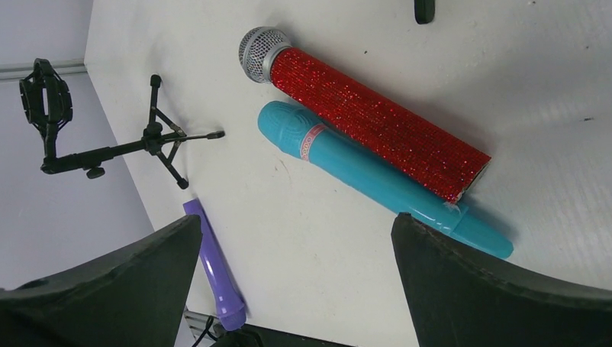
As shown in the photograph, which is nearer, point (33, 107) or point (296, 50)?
point (296, 50)

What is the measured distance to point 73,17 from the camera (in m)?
0.70

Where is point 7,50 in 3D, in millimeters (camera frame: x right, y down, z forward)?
(-667, -273, 721)

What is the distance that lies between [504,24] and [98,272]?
0.768ft

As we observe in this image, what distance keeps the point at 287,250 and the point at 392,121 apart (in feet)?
0.84

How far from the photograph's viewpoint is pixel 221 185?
0.51 metres

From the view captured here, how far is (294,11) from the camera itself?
0.30 meters

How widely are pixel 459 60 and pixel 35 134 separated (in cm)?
95.3

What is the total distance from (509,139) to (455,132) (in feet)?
0.11

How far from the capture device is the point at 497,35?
201mm

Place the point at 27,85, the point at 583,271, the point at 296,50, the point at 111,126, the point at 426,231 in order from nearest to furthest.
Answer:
the point at 426,231, the point at 583,271, the point at 296,50, the point at 27,85, the point at 111,126

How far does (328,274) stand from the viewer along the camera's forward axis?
0.39 meters

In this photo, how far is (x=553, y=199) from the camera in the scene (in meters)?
0.20

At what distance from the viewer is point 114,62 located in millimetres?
685

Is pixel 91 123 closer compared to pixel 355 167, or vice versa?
pixel 355 167

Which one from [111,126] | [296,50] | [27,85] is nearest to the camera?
[296,50]

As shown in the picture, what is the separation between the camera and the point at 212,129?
47.4 centimetres

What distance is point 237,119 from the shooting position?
0.42 metres

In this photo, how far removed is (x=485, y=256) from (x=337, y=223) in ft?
0.84

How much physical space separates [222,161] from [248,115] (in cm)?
10.9

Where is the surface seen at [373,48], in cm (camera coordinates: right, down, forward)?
(5.3, -9.8, 26.1)

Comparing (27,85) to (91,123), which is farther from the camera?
(91,123)

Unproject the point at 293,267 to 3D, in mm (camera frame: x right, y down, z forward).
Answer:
(-17, 125, 435)
